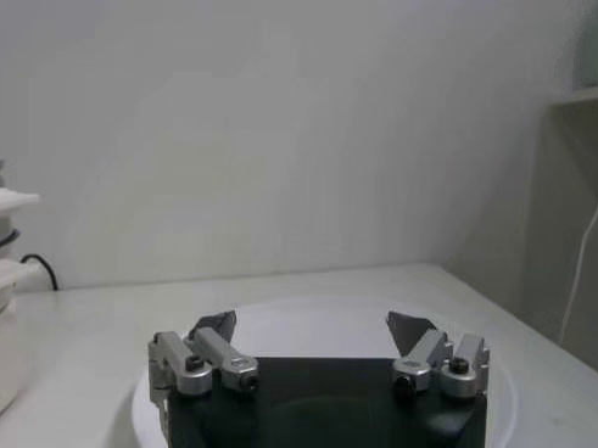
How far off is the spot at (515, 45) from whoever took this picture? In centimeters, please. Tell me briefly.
Around 68.7 centimeters.
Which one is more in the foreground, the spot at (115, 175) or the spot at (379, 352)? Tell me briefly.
That's the spot at (379, 352).
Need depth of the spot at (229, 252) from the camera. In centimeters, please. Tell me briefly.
That's 69.3 centimeters.
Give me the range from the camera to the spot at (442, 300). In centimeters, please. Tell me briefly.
That's 57.4 centimeters.
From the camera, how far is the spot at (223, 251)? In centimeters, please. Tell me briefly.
That's 69.2 centimeters.
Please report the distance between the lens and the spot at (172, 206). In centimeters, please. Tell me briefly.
That's 66.9 centimeters.
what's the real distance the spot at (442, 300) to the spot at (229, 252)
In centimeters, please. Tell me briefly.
approx 35.3 centimeters
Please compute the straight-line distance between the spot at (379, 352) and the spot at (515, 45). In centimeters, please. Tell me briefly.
58.7 centimeters
